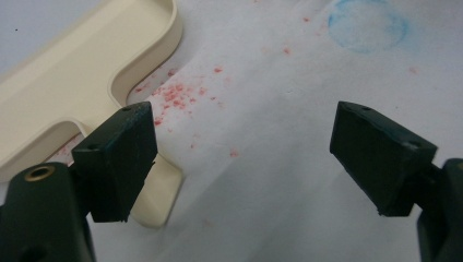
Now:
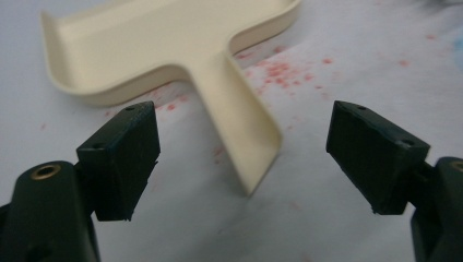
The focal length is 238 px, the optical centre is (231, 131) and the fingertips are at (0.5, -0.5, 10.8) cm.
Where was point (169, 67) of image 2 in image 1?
[63, 124]
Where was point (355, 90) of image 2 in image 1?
[247, 90]
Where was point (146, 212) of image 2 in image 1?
out of view
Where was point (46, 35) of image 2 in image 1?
out of view
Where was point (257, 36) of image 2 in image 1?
[148, 65]
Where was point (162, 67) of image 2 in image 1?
[54, 126]
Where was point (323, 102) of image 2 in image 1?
[219, 111]
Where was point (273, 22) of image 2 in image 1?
[158, 47]
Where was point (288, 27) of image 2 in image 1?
[178, 47]
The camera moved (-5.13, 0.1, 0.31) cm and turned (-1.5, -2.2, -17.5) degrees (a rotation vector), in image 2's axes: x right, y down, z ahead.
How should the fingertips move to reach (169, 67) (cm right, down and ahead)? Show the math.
In image 1: (63, 124)
Lens distortion: small
Without the rotation = (63, 124) rotated by (1.5, 2.2, 17.5) degrees = (86, 70)
Parallax in x = 86 - 169 = -83 px
Pixels from centre = 86 - 231 = -145 px
Depth = (focal length × move right - pixels from centre × move ahead) / parallax = (238 × (-5.13) - (-145) × 0.31) / (-83) = (-1220.94 - (-44.95)) / (-83) = -1175.99 / (-83) = 14.2 cm
Right of the camera = (x - centre x) × depth / focal length = (169 - 231) × 14.2 / 238 = -3.7 cm
Down from the camera = (y - centre y) × depth / focal length = (67 - 131) × 14.2 / 238 = -3.8 cm
From the fingertips = (right, down, depth) - fingertips = (-3.7, -3.8, 14.2) - (0.5, -0.5, 10.8) = (-4.2, -3.3, 3.4) cm
Between the fingers? no
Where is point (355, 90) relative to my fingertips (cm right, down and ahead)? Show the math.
In image 1: (247, 90)
Lens distortion: small
Without the rotation = (247, 90) rotated by (1.5, 2.2, 17.5) degrees = (269, 92)
Parallax in x = 269 - 355 = -86 px
Pixels from centre = 269 - 231 = 38 px
Depth = (focal length × move right - pixels from centre × move ahead) / parallax = (238 × (-5.13) - 38 × 0.31) / (-86) = (-1220.94 - 11.78) / (-86) = -1232.72 / (-86) = 14.3 cm
Right of the camera = (x - centre x) × depth / focal length = (355 - 231) × 14.3 / 238 = 7.5 cm
Down from the camera = (y - centre y) × depth / focal length = (90 - 131) × 14.3 / 238 = -2.5 cm
From the fingertips = (right, down, depth) - fingertips = (7.5, -2.5, 14.3) - (0.5, -0.5, 10.8) = (7.0, -2.0, 3.5) cm
Between the fingers? no
